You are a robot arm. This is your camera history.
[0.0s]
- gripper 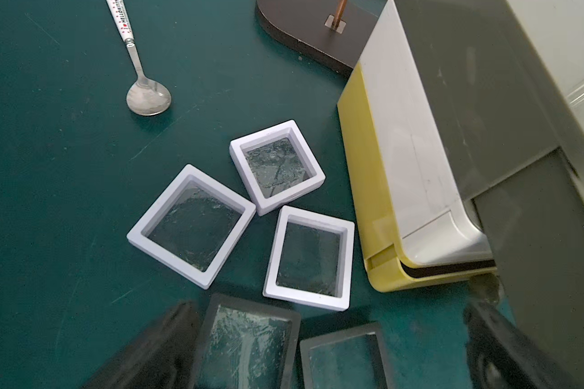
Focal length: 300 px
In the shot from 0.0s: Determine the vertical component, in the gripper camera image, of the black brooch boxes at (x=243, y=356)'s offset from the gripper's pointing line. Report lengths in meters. 0.135 meters down.
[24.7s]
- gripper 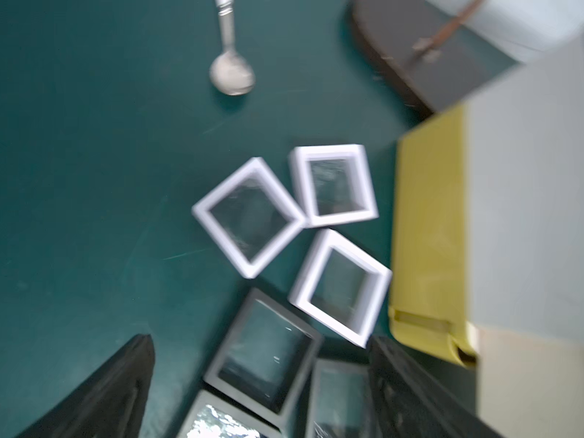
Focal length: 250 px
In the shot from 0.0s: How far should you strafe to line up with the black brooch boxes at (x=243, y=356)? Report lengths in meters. 0.064 meters to the left.
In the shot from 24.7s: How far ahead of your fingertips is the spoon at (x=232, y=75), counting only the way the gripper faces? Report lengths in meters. 0.191 meters.
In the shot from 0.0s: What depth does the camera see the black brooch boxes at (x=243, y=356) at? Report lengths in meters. 0.219 meters.
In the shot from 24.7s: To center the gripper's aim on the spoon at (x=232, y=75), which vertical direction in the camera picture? Up.
